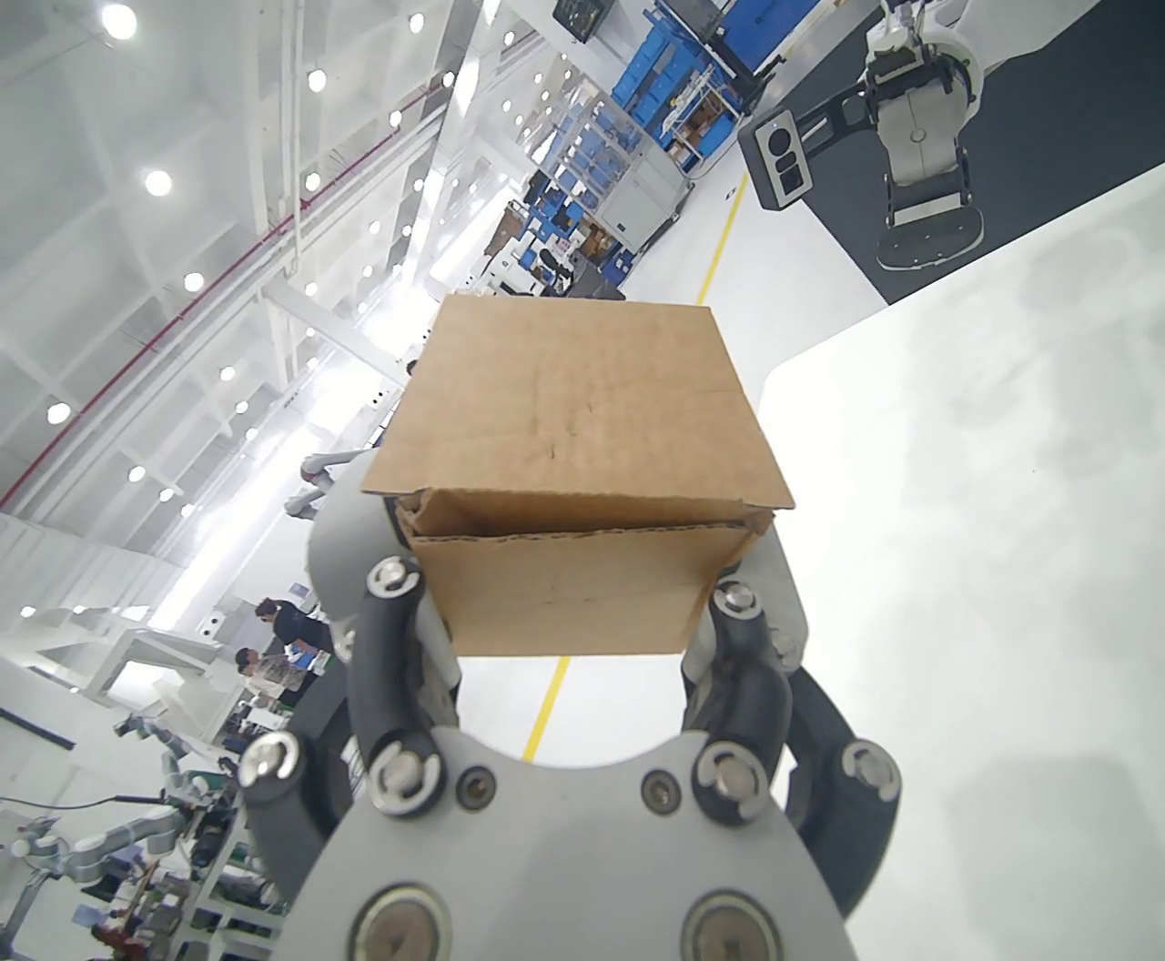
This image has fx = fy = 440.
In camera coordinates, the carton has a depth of 8.5 cm.
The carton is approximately 8.0 cm in width.
